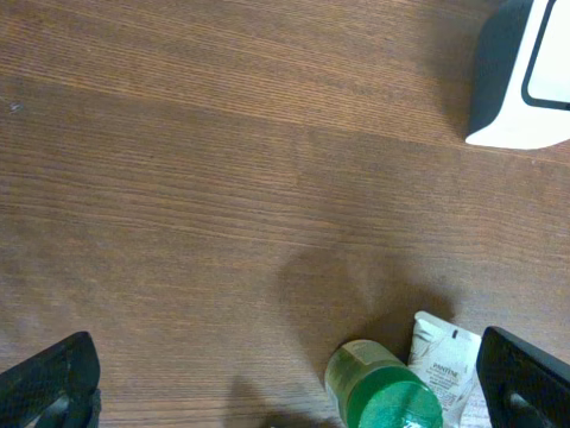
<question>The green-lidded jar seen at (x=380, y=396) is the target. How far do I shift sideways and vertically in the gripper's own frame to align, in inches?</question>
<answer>The gripper should go 2.5 in right and 6.4 in down.</answer>
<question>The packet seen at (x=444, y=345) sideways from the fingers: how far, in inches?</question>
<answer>About 5.7 in right.</answer>
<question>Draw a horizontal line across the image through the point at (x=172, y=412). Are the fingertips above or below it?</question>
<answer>In the image, the fingertips are above the point at (x=172, y=412).</answer>
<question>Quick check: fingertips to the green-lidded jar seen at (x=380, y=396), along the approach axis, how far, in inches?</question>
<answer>About 4.6 in along the axis.</answer>
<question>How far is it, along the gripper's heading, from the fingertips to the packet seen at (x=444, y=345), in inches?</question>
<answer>8.0 in more.</answer>
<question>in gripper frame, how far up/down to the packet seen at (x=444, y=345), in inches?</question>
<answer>The gripper's vertical error to the packet seen at (x=444, y=345), expressed in its own frame, is 7.9 in down.</answer>
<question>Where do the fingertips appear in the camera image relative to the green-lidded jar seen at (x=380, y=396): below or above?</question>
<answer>In the camera image, the fingertips are above the green-lidded jar seen at (x=380, y=396).</answer>
